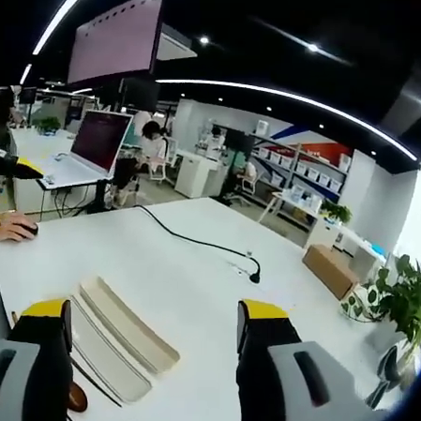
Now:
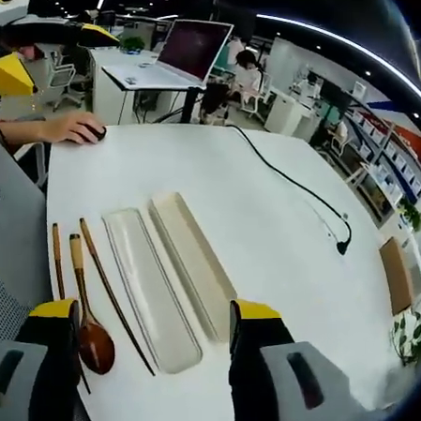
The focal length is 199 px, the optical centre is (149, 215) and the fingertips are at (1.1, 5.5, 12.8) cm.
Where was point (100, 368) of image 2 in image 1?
[80, 407]
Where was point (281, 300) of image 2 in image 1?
[205, 337]
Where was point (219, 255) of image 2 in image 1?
[140, 315]
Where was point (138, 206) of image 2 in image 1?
[71, 289]
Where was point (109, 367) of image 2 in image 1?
[85, 405]
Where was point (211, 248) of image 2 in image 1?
[131, 310]
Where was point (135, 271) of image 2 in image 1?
[79, 337]
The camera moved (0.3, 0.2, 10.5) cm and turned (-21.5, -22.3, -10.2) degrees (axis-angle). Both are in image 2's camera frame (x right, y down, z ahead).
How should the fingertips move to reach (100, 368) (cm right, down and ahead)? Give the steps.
Match in image 1: (80, 407)
Lens distortion: too large to triangulate
Estimated depth: about 15.0 cm
Right of the camera: about -4.9 cm
Down from the camera: about 15.4 cm
From the fingertips = (right, down, depth) - fingertips = (-4.9, 15.4, 15.0) - (1.1, 5.5, 12.8) = (-6.0, 9.9, 2.2) cm
If I closed now, would that point be between the fingertips? no
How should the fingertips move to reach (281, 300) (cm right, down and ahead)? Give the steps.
Match in image 1: (205, 337)
Lens distortion: too large to triangulate
Estimated depth: about 24.1 cm
Right of the camera: about 20.8 cm
Down from the camera: about 13.5 cm
From the fingertips = (right, down, depth) - fingertips = (20.8, 13.5, 24.1) - (1.1, 5.5, 12.8) = (19.7, 8.0, 11.3) cm
If I closed now, would that point be between the fingertips? no
